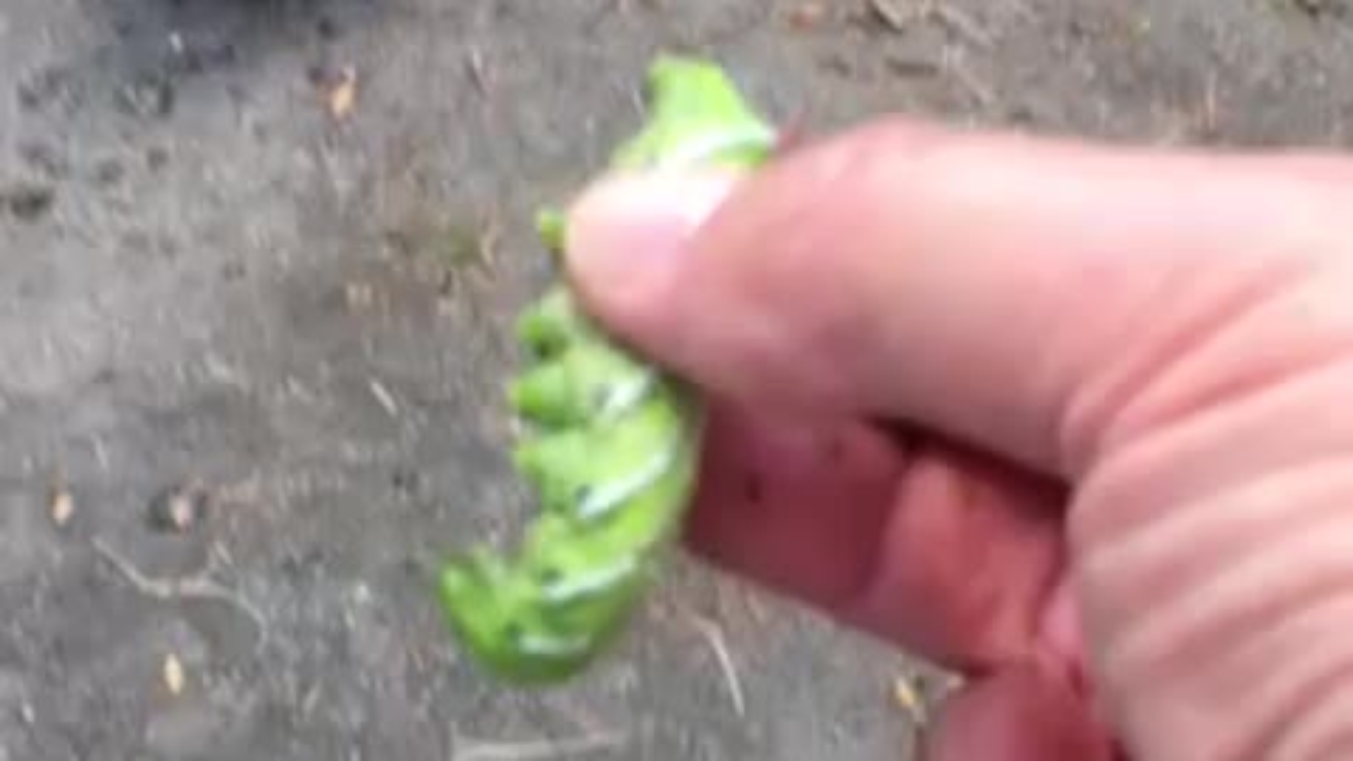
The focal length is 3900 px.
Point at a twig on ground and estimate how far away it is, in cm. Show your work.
Pixel: (178, 584)
Edge pixels: (94, 551), (263, 618)
Span in pixels = √((263 − 94)² + (618 − 551)²) = 182 px
Real span ≈ 4.0 cm
Distance = focal length × real span ÷ span in pixels = 3900 × 4.0 ÷ 182 = 85.7 cm
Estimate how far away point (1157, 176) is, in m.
0.564
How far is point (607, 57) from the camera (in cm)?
94.1
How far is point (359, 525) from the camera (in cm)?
86.4
